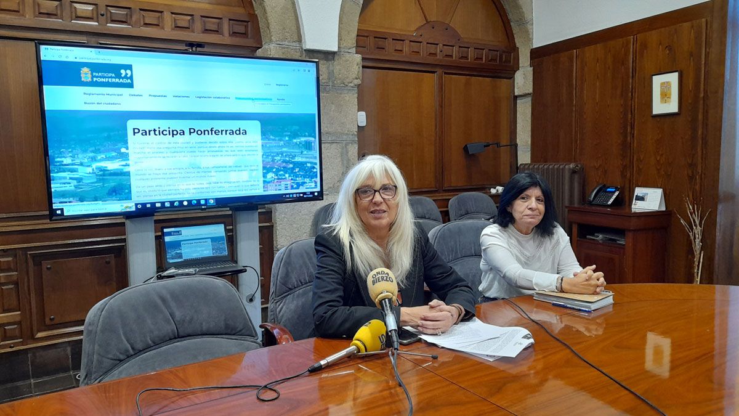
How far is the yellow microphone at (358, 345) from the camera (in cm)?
134.8
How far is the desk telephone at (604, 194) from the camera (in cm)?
445.3
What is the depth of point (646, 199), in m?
4.13
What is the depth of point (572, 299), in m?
1.84
